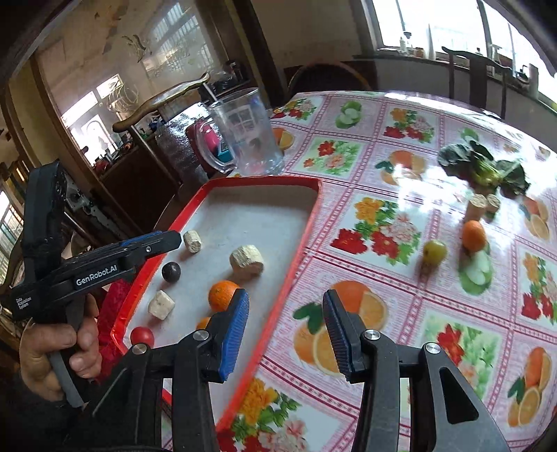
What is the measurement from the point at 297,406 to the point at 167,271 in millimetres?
219

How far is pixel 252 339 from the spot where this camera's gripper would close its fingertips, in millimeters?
87

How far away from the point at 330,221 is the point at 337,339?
0.186 metres

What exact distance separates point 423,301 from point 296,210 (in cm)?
18.8

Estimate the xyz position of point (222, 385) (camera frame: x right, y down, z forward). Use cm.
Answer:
(-5.7, 13.8, 16.2)

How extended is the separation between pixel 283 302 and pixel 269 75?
1836mm

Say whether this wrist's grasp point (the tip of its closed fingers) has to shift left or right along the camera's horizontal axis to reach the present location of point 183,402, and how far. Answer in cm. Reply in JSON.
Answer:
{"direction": "left", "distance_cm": 3.0}

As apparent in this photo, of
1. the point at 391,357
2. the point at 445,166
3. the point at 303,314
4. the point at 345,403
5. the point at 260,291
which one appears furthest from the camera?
the point at 445,166

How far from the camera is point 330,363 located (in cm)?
15.6

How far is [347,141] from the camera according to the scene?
0.341 m

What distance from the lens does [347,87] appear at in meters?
1.257

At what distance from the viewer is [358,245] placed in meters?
0.223

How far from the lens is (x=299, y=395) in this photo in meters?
0.144

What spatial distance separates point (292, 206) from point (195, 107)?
658 mm

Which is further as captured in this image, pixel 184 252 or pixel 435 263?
pixel 184 252

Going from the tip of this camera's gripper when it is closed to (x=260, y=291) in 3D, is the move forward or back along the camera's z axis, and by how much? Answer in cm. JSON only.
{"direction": "forward", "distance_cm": 8.9}

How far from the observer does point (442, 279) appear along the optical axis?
167mm

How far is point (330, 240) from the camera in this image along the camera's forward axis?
237 millimetres

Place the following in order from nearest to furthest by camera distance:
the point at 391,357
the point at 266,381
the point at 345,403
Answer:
the point at 391,357
the point at 345,403
the point at 266,381

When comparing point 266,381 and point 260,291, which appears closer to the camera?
point 266,381

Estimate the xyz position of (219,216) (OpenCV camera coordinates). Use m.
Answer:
(-0.097, -0.034, 0.315)

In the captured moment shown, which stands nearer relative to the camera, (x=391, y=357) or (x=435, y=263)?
(x=391, y=357)

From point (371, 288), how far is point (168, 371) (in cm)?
18.0

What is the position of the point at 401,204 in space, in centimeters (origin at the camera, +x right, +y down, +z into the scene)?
(14.8, -4.3, 23.7)

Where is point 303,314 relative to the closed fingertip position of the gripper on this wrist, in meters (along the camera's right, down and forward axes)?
(0.017, 0.034, 0.063)

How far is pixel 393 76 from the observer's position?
99.1 cm

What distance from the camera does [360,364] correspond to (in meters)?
0.066
